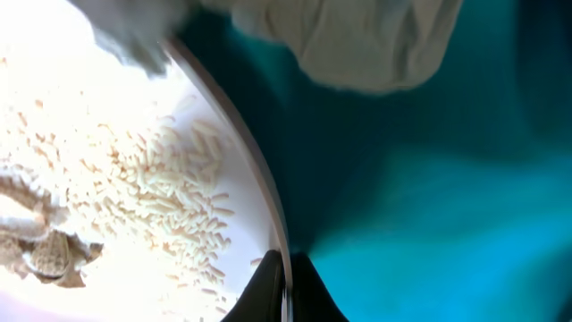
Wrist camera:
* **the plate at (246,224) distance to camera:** 3 inches
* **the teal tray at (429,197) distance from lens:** 3 inches
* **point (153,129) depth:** 3 inches
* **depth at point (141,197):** 3 inches
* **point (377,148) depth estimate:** 3 inches
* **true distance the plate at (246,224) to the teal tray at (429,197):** 2 inches
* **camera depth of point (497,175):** 3 inches
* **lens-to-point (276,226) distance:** 3 inches
